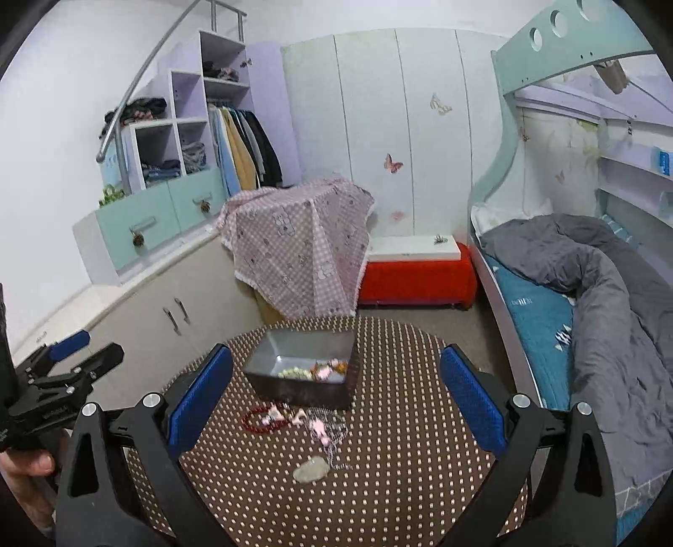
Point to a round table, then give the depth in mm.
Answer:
(379, 484), 213 mm

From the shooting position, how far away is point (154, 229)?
84.7cm

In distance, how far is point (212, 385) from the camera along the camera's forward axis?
88mm

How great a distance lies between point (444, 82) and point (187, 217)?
1.622m

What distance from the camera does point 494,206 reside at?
1.424m

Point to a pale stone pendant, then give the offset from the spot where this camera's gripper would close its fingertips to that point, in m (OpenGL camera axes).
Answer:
[311,469], offset (-0.027, -0.186, -0.106)

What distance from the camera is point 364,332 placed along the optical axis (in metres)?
0.453

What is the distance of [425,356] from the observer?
375 mm

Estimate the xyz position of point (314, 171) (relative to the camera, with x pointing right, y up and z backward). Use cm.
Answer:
(-13.8, 68.9, -165.2)

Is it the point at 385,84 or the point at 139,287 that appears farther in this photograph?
the point at 385,84

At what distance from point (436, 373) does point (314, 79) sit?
5.721 ft

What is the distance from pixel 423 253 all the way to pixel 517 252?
1.807 ft

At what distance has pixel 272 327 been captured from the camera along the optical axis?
50.7cm

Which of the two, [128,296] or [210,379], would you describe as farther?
[128,296]

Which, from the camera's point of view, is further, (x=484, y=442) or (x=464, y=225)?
(x=464, y=225)

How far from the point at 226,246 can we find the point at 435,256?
3.654 feet

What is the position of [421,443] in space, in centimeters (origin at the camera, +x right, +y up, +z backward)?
(10.3, -20.1, -25.0)

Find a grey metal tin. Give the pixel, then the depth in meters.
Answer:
(303,370), 0.385 meters

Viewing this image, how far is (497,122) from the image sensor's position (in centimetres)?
118.0

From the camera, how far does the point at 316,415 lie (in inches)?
12.31
